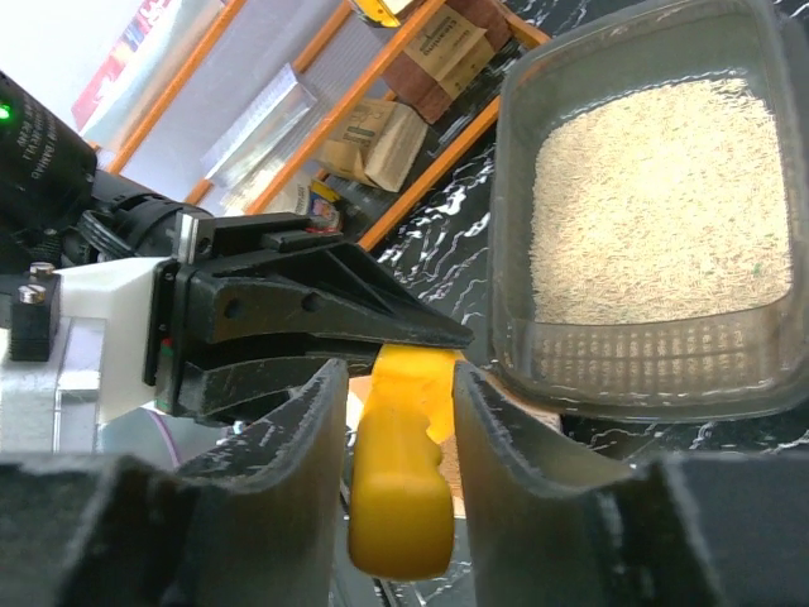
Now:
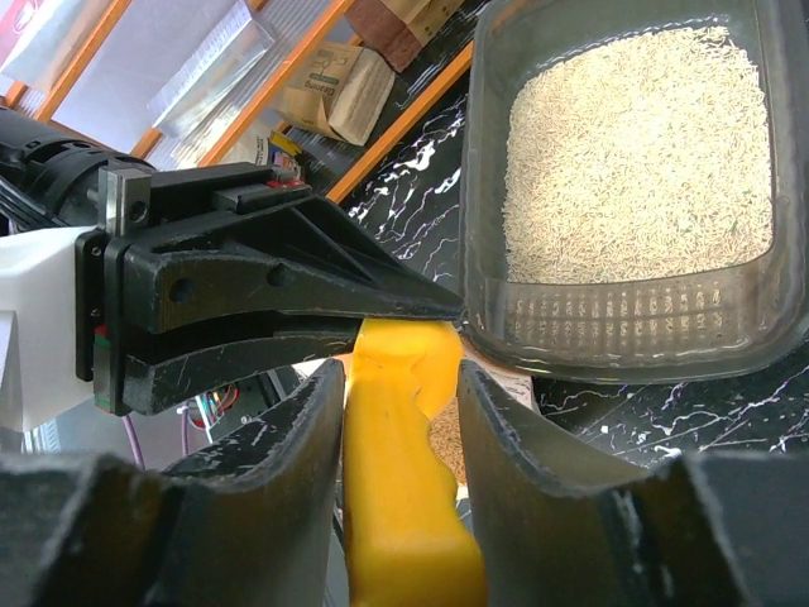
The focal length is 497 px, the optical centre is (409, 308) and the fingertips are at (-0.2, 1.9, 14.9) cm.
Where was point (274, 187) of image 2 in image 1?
[311, 233]
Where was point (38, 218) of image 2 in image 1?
[124, 252]
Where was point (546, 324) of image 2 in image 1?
[573, 363]
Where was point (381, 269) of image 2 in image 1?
[400, 304]
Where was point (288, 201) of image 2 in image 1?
[323, 244]
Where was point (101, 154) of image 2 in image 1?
[174, 204]
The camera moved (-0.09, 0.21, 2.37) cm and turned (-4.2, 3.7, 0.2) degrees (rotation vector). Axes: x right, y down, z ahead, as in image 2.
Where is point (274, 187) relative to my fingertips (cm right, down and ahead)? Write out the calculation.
Same point in image 1: (311, 233)
Lens distortion: small
Without the rotation = (311, 233) rotated by (4.2, -3.7, -0.2) degrees = (275, 194)
Disparity in y = 194 − 187 = 7 px, too small to triangulate
Depth by eye ≈ 18.6 cm
Right of the camera = (x − centre x) × depth / focal length = (274 − 409) × 18.6 / 497 = -5.1 cm
Down from the camera = (y − centre y) × depth / focal length = (187 − 308) × 18.6 / 497 = -4.5 cm
Offset = (right, down, depth) − fingertips = (-5.1, -4.5, 18.6) − (-0.2, 1.9, 14.9) = (-4.9, -6.4, 3.7) cm
Would the fingertips close on that exact spot? no
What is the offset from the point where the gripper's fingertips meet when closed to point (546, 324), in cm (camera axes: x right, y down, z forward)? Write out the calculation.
Same point in image 1: (573, 363)
Lens distortion: small, but the parallax is too slight for a reliable depth
Depth by eye ≈ 39.1 cm
Right of the camera = (x − centre x) × depth / focal length = (546 − 409) × 39.1 / 497 = 10.8 cm
Down from the camera = (y − centre y) × depth / focal length = (324 − 308) × 39.1 / 497 = 1.3 cm
Offset = (right, down, depth) − fingertips = (10.8, 1.3, 39.1) − (-0.2, 1.9, 14.9) = (11.0, -0.6, 24.2) cm
Would the fingertips close on that exact spot? no
